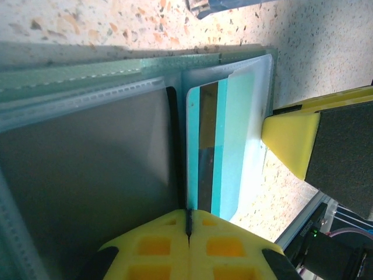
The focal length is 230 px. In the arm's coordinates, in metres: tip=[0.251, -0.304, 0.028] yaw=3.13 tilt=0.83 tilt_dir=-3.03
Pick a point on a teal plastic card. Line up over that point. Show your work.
Teal plastic card: at (233, 146)
Where the gripper would land: (168, 208)
Gap right in the picture ≈ 0.036 m
Gap up in the picture ≈ 0.021 m
Picture right, in the arm's axes = (cos(yaw), sin(yaw)) = (cos(3.13), sin(3.13)) = (-1.000, 0.012)
Picture up, in the arm's axes = (-sin(yaw), cos(yaw)) = (-0.012, -1.000)
Move = gap right * picture right + gap up * picture up = 0.036 * (-1.000, 0.012) + 0.021 * (-0.012, -1.000) = (-0.036, -0.021) m
Goal = tip + move = (0.251, -0.304) + (-0.036, -0.021) = (0.215, -0.325) m
Distance to move = sqrt((-0.036)^2 + (-0.021)^2) = 0.042 m
Lined up before moving (within 0.02 m)? 0.042 >= 0.02, so no
